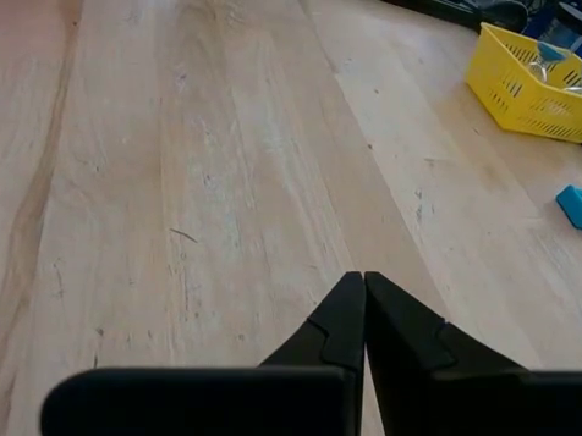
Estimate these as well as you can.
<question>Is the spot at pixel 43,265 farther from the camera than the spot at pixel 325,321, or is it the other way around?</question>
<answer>The spot at pixel 43,265</answer>
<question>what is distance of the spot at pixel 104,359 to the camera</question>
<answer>147 mm</answer>
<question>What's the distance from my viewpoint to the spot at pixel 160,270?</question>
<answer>175 mm</answer>
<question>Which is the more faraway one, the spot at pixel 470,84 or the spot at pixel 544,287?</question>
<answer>The spot at pixel 470,84</answer>
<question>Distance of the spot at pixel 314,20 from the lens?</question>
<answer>400 mm</answer>
